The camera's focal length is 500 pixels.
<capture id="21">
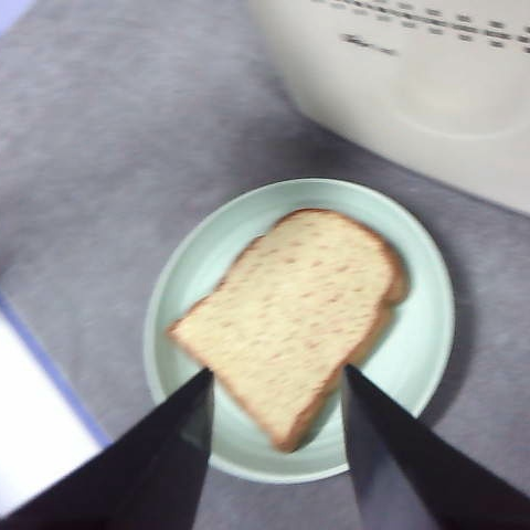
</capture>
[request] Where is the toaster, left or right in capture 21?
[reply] right
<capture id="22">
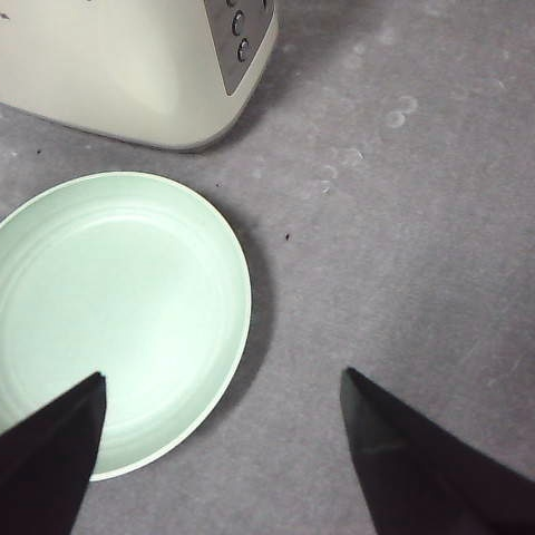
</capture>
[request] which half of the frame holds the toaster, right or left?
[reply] left
